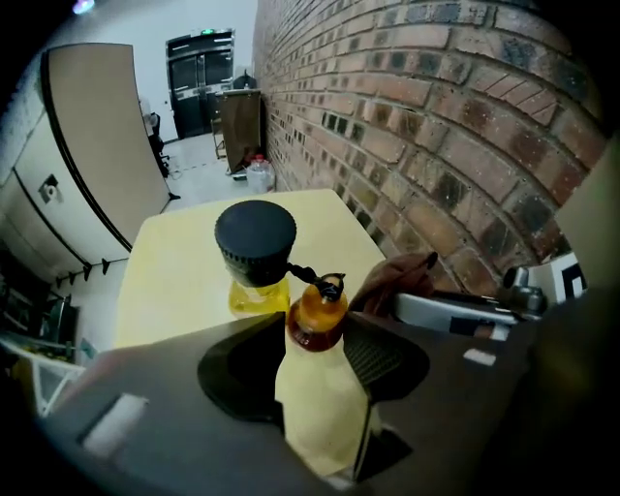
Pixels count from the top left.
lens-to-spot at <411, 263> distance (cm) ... 11.7
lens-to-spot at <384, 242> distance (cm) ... 32.4
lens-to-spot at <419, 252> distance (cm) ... 24.1
